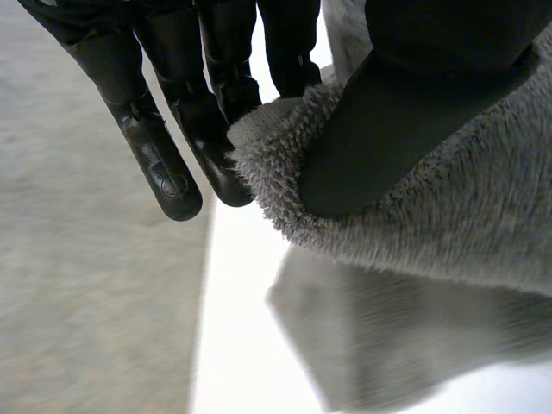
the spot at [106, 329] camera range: 537 millimetres
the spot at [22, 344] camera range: 482 millimetres
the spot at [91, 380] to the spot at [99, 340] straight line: 57 millimetres
